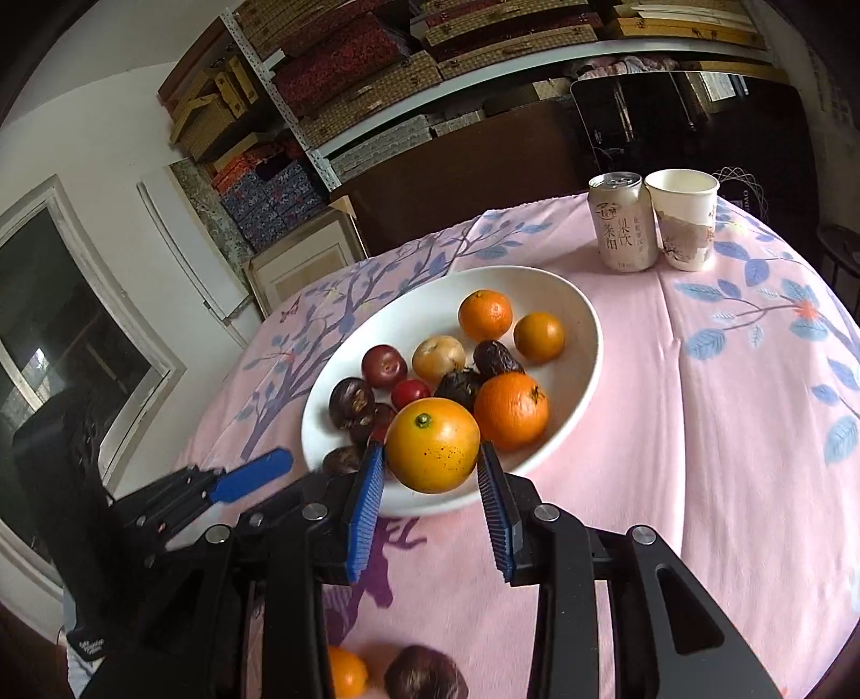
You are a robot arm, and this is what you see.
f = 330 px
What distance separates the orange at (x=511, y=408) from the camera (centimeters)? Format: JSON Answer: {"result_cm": 17.7}
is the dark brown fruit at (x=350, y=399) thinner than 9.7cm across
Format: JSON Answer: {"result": true}
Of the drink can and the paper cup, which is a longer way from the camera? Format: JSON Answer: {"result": "drink can"}
